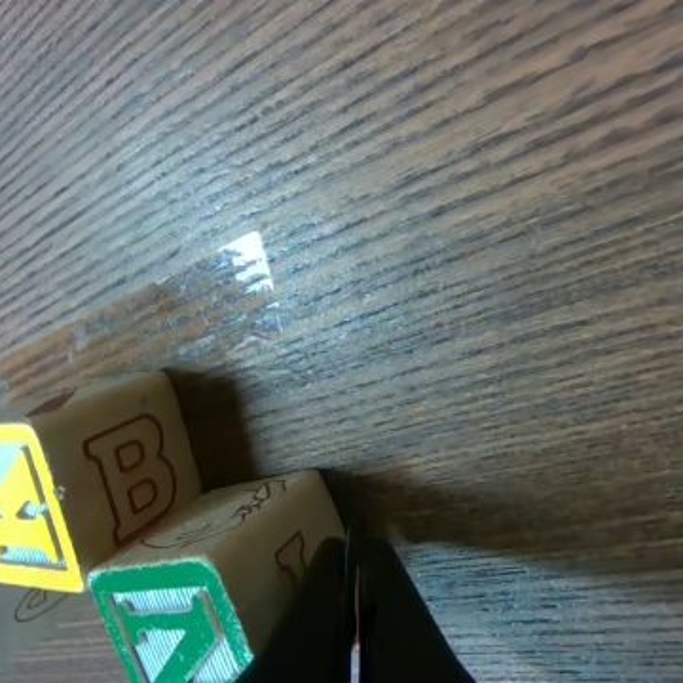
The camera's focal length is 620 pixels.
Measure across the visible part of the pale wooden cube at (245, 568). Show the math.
True size ≈ 4.0 cm
Edges: (119, 650), (334, 512)
Size in pixels = sqrt((334 - 119)^2 + (650 - 512)^2) = 255 px
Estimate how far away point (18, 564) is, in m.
0.105
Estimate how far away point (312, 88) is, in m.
0.093
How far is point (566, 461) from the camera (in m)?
0.088
